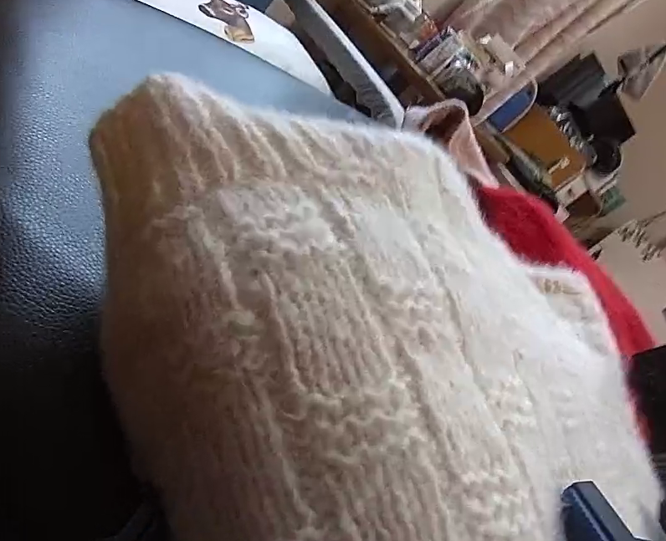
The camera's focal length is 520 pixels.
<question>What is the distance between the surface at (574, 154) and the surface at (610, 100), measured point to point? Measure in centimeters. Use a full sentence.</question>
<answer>The direct distance between the surface at (574, 154) and the surface at (610, 100) works out to 57.5 centimeters.</answer>
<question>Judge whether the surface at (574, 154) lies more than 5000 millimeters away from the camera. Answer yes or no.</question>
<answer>No.</answer>
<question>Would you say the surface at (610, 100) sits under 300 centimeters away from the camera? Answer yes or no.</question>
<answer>Yes.</answer>
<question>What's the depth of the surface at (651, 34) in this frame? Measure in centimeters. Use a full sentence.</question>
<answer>In this image, the depth of the surface at (651, 34) is roughly 194.4 centimeters.</answer>
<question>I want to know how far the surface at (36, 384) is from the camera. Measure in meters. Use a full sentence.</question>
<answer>The camera sees the surface at (36, 384) at a depth of 0.116 meters.</answer>
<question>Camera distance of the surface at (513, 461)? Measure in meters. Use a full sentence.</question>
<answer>From the viewpoint of this photo, the surface at (513, 461) is 0.089 meters away.</answer>
